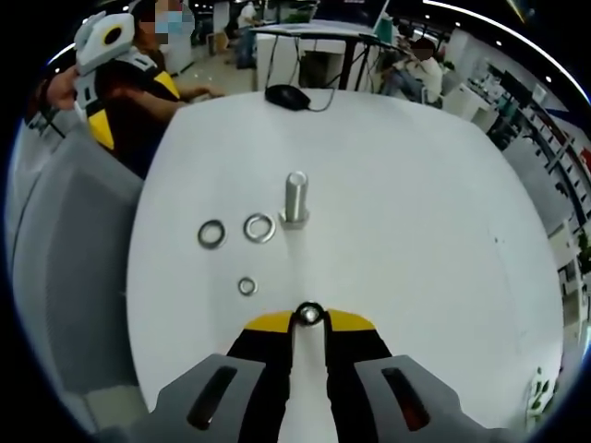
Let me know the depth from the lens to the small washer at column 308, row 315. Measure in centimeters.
Around 12 cm.
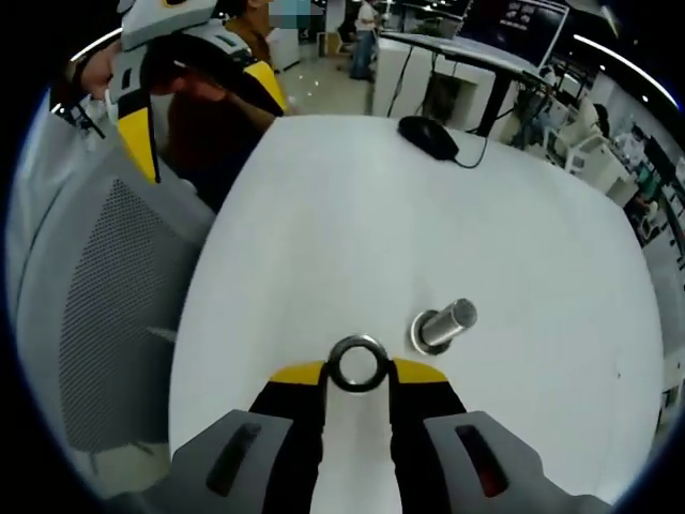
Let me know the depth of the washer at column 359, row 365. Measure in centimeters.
Around 16 cm.
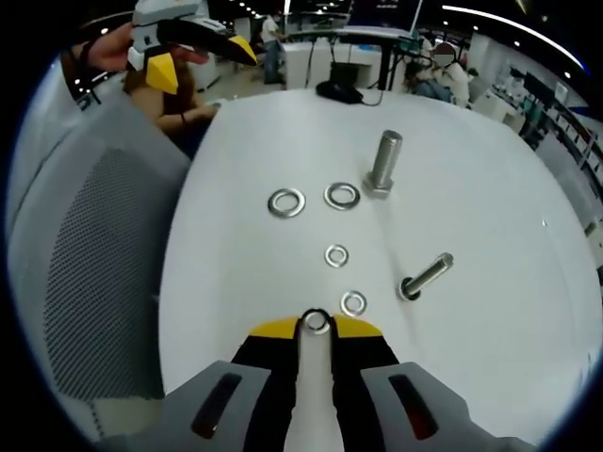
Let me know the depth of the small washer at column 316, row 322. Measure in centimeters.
Around 13 cm.
